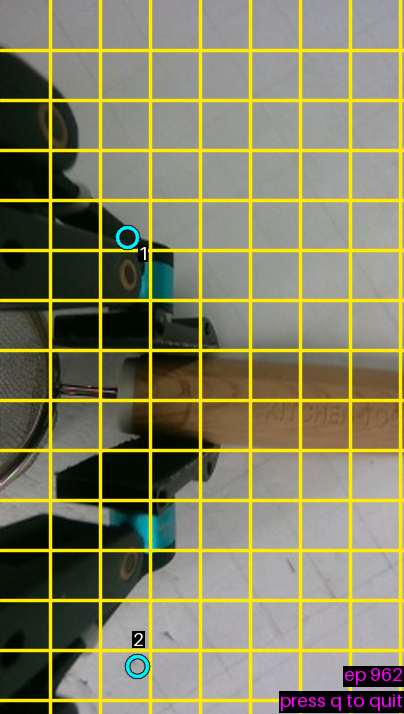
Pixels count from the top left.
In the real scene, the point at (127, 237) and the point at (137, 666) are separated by 12.3cm, point to point.
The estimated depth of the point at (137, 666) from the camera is 11.0cm.
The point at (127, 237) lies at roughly 7.2cm from the camera.
